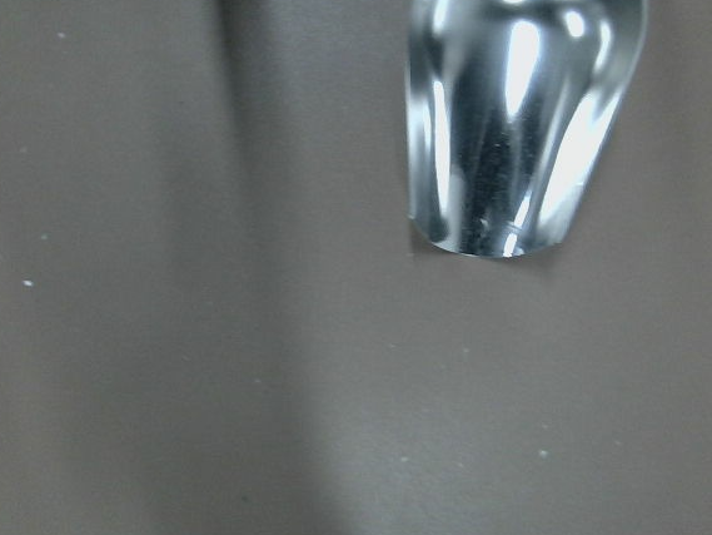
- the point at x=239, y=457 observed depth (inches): 11.2
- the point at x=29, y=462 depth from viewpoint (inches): 11.2
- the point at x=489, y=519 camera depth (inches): 11.2
